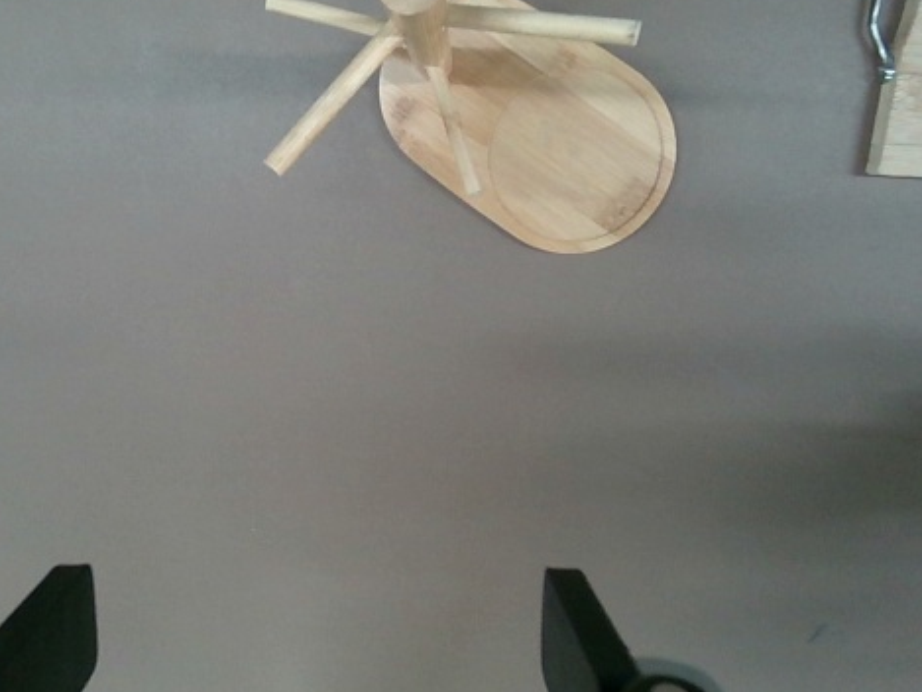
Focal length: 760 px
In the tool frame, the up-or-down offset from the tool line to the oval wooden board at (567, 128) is 166 millimeters up.
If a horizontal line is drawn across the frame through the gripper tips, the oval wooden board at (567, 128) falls above it.
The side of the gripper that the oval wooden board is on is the right.
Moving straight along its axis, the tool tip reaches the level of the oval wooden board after 382 millimeters.
